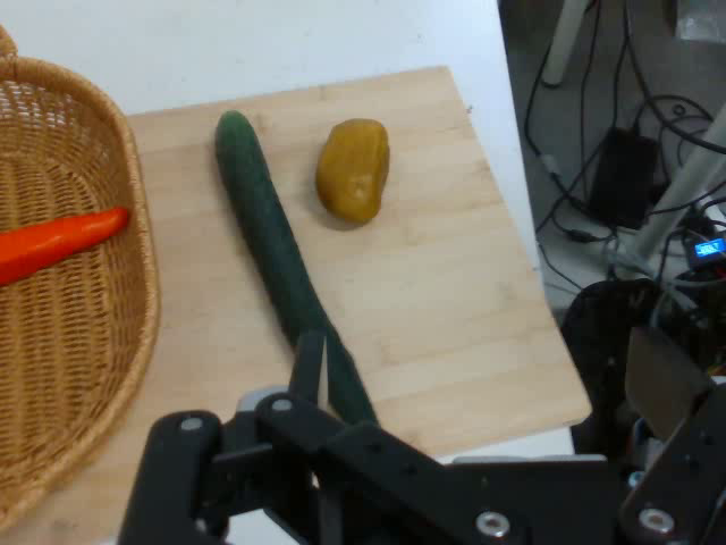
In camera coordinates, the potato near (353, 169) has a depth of 54 cm.
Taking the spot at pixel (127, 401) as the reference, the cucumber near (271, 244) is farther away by 10 cm.
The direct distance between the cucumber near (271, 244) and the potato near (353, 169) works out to 9 cm.
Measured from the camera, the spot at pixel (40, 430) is 47 cm away.
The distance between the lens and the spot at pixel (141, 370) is 43 cm.
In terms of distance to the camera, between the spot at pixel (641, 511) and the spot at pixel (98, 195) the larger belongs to the spot at pixel (98, 195).
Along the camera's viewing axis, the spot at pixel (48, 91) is 56 cm out.
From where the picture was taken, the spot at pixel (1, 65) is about 55 cm away.
